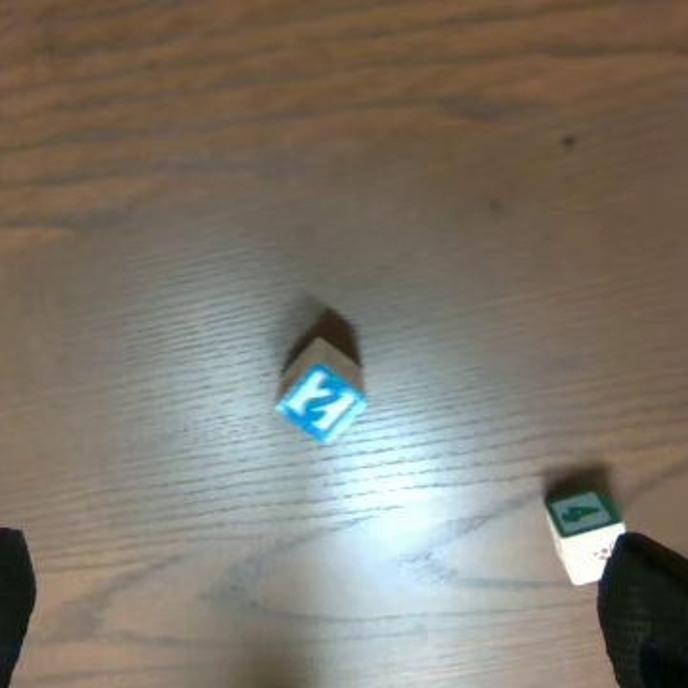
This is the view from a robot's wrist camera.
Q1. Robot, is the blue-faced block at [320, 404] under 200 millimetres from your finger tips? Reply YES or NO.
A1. YES

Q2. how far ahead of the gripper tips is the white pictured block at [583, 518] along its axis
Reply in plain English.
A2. In the gripper's forward direction, the gap from the tips to the white pictured block at [583, 518] measures 164 millimetres.

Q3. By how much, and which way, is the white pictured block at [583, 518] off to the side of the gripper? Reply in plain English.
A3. The side-to-side move that centers the gripper on the white pictured block at [583, 518] is 134 millimetres right.

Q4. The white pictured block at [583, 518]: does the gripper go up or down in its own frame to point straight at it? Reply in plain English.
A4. In gripper coordinates, the vertical direction toward the white pictured block at [583, 518] is down.

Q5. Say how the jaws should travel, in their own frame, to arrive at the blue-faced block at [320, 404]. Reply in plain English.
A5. The hand-frame displacement from the fingertips to the blue-faced block at [320, 404] is 4 millimetres right, 69 millimetres down and 159 millimetres forward.

